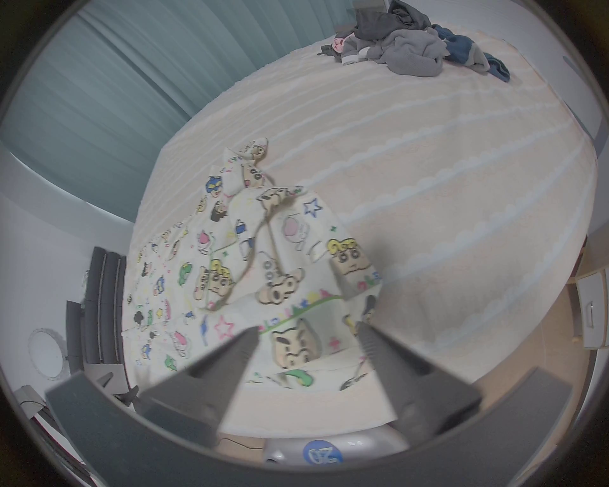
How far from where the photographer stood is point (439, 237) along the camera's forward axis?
138 millimetres

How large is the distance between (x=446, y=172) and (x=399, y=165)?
0.199ft

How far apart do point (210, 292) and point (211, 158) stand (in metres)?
0.372

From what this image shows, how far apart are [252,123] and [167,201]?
1.152ft

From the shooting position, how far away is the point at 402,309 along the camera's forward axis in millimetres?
133

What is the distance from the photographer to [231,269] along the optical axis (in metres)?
0.203

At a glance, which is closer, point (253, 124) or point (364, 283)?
point (364, 283)

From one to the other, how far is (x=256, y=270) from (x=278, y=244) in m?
0.047

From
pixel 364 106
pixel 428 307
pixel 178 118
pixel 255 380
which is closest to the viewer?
pixel 428 307

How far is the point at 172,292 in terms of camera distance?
25.4 cm

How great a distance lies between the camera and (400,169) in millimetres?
176

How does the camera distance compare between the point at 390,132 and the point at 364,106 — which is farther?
the point at 364,106

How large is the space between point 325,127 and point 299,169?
0.332ft

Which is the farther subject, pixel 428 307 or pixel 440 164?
pixel 440 164

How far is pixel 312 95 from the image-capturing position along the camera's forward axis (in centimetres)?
31.0

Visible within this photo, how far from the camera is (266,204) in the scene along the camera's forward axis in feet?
0.612

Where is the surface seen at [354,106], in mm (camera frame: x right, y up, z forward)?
(94, 258, 245)

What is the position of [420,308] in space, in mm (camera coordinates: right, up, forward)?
(107, -59, 127)

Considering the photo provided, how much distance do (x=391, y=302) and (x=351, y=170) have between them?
0.166m

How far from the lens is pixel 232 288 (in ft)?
0.665

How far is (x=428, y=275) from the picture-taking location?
13.3 centimetres

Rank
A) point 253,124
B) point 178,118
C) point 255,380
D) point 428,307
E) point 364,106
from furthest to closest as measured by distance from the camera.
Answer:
point 178,118
point 253,124
point 364,106
point 255,380
point 428,307

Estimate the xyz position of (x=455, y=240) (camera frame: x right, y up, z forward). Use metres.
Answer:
(0.154, 0.003, 0.130)
